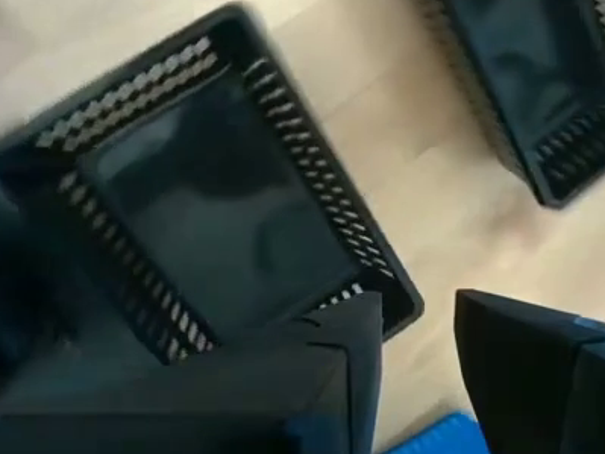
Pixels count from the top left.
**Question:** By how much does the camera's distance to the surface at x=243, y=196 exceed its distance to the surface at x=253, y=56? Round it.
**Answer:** 5 cm, approximately.

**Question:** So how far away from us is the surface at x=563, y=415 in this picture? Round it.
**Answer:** 6 cm or so.

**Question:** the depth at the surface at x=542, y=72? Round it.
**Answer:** Roughly 27 cm from the viewpoint.

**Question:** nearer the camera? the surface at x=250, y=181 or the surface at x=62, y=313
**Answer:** The surface at x=62, y=313, by the look of it.

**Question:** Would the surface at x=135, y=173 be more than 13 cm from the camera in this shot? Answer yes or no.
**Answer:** Yes.

